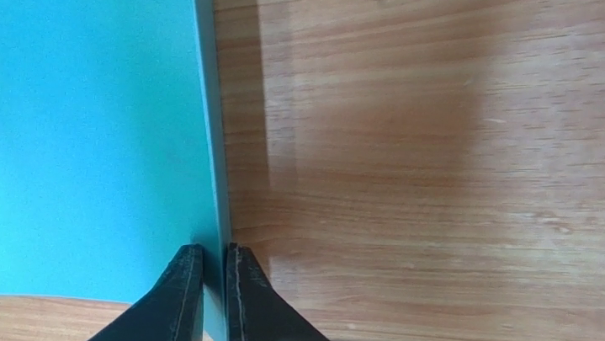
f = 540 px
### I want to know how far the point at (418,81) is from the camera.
13.1 cm

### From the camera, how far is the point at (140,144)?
14.7 cm

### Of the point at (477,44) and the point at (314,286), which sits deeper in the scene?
the point at (314,286)

